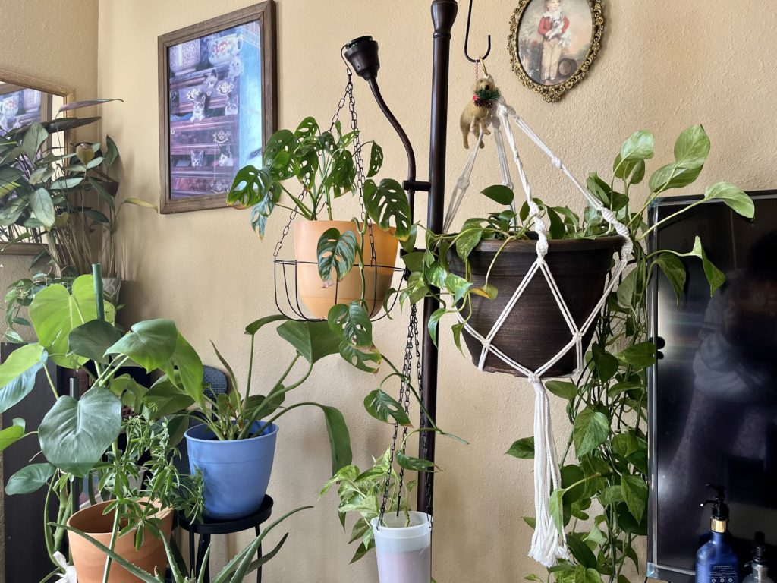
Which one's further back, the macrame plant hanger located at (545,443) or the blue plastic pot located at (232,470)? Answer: blue plastic pot
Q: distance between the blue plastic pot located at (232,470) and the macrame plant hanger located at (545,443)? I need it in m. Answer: 0.66
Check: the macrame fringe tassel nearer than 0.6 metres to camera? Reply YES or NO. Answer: NO
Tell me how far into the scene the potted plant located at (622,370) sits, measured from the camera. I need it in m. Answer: 1.34
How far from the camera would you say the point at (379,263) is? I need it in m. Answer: 1.36
